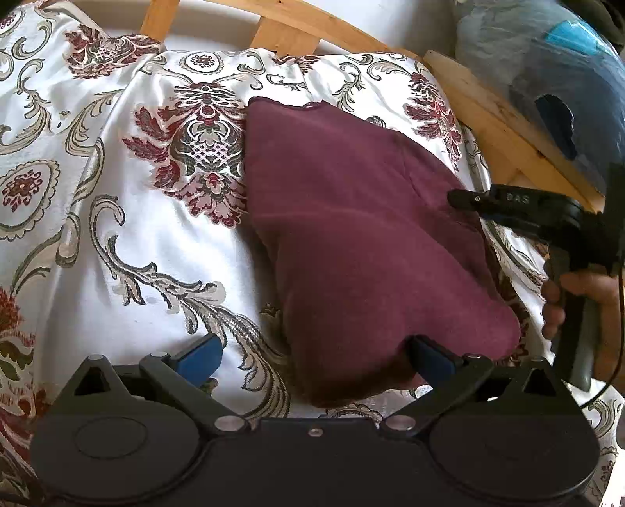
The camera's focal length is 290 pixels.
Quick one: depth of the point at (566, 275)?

About 6.6 inches.

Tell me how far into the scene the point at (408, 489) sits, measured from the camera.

Somewhere near 1.5 inches.

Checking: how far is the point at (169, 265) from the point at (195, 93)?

It's about 7.6 inches.

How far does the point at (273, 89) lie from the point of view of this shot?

Depth: 12.4 inches.

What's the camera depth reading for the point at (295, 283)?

About 6.4 inches.

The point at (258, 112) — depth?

The point at (258, 112) sits about 9.5 inches away.

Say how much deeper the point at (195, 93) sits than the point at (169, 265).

2.9 inches, approximately.

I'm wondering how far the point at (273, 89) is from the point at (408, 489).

15.3 inches

